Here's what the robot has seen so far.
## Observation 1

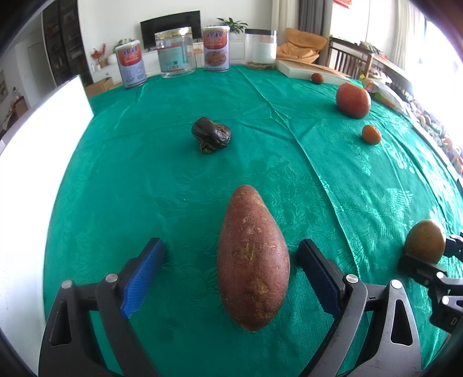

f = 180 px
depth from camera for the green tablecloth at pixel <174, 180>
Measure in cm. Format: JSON {"value_cm": 15.2}
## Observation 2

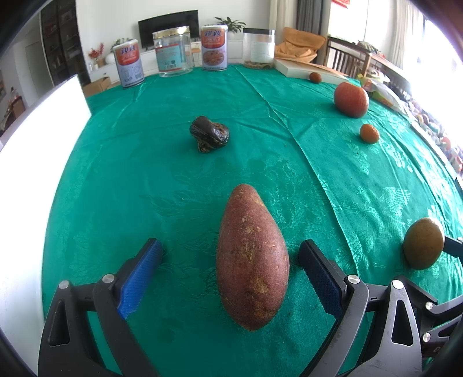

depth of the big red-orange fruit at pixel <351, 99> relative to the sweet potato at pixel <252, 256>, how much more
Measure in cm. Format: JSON {"value_cm": 13.6}
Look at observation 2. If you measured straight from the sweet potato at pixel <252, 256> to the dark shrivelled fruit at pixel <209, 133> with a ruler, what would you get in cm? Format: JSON {"value_cm": 11.6}
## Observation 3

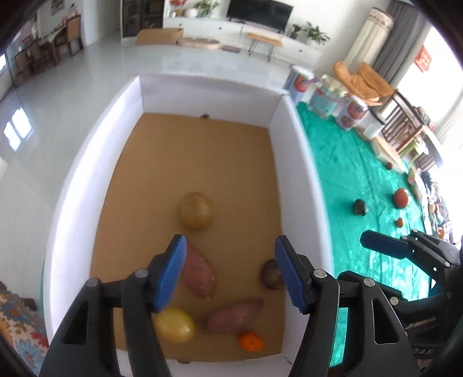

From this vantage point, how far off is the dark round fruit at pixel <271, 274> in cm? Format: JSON {"value_cm": 20.8}
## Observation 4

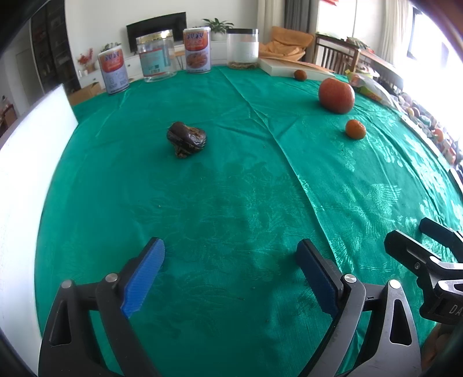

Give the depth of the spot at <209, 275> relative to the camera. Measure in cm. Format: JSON {"value_cm": 10.4}
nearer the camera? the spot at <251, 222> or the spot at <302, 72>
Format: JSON {"value": "spot at <251, 222>"}
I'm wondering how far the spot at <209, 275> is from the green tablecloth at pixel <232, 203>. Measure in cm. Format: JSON {"value_cm": 5.7}
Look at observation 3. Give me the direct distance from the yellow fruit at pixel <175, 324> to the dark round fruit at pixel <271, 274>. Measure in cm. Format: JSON {"value_cm": 13.3}
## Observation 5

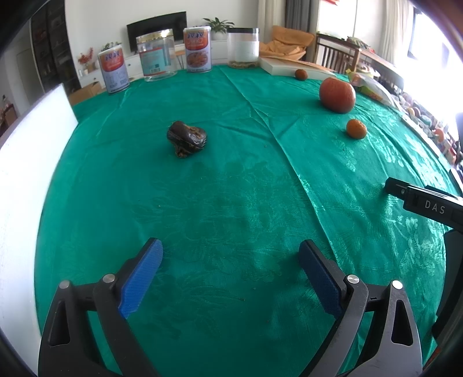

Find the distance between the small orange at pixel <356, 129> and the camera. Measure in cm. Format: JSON {"value_cm": 18.5}
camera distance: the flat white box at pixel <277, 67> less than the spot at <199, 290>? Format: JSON {"value": false}
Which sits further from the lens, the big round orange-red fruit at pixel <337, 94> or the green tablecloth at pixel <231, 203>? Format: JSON {"value": "big round orange-red fruit"}
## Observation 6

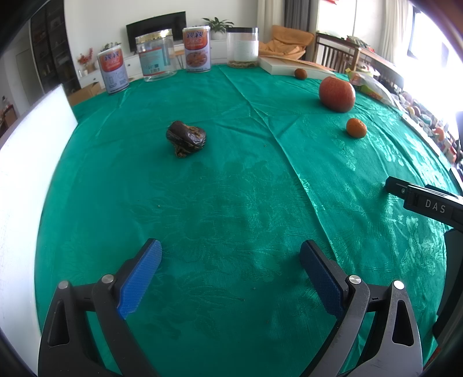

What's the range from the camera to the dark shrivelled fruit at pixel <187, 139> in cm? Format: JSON {"value_cm": 15.0}
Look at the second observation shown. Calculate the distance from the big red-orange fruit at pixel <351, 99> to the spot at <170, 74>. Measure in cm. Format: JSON {"value_cm": 38.5}
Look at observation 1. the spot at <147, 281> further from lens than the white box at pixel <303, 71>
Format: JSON {"value": false}
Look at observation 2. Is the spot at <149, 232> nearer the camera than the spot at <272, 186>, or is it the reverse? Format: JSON {"value": "spot at <149, 232>"}
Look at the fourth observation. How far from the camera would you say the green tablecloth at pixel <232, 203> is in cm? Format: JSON {"value_cm": 13.7}
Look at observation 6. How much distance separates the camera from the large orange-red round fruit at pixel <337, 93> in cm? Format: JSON {"value_cm": 21.1}
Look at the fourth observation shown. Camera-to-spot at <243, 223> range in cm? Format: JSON {"value_cm": 12.7}
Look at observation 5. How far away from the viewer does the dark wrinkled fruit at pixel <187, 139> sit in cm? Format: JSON {"value_cm": 15.0}
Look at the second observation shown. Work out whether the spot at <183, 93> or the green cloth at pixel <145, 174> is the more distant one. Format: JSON {"value": "spot at <183, 93>"}
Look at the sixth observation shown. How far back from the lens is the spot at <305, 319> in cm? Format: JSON {"value_cm": 8.3}
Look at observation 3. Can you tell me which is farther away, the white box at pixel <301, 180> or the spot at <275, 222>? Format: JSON {"value": "spot at <275, 222>"}
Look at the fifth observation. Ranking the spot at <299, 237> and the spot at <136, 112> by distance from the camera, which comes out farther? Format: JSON {"value": "spot at <136, 112>"}
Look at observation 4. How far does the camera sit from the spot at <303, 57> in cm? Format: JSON {"value_cm": 174.5}
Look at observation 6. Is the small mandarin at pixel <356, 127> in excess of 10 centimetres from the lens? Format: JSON {"value": true}
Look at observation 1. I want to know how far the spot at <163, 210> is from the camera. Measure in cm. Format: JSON {"value_cm": 13.3}
